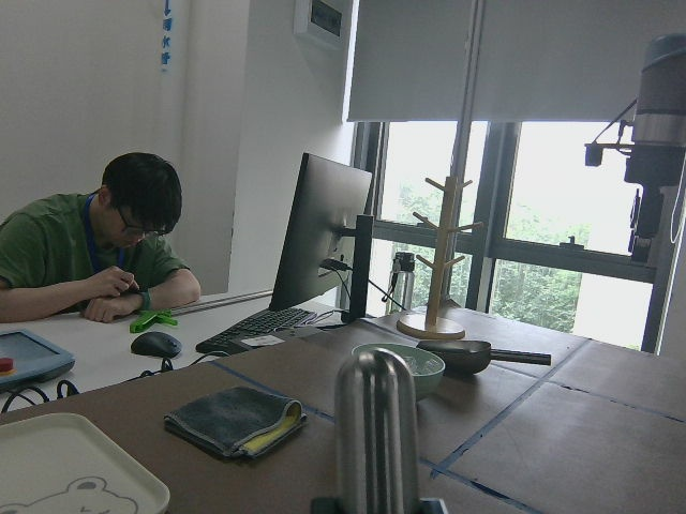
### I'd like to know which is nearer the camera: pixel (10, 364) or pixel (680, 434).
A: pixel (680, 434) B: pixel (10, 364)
A

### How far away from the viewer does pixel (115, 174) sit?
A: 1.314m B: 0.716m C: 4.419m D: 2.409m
A

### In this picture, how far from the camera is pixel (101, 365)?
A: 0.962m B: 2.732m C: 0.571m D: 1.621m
A

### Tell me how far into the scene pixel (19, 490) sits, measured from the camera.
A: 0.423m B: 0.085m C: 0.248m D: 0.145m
A

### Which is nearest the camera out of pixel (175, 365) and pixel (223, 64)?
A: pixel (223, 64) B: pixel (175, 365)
B

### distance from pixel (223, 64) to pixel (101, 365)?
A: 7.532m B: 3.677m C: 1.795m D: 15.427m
C

